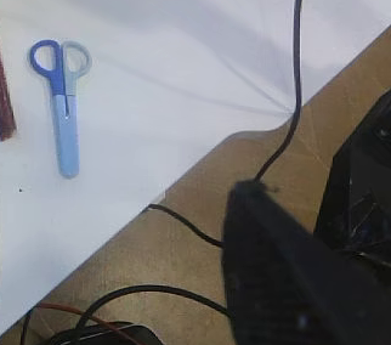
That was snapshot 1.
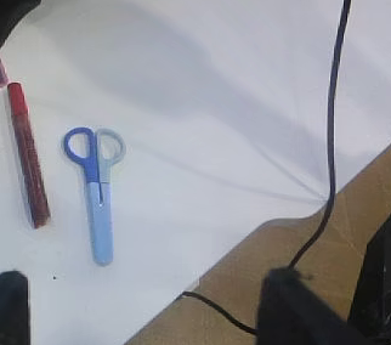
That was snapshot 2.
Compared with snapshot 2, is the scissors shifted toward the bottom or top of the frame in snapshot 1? Top.
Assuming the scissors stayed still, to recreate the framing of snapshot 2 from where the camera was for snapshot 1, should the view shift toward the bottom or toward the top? Toward the top.
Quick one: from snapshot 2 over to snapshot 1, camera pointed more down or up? Down.
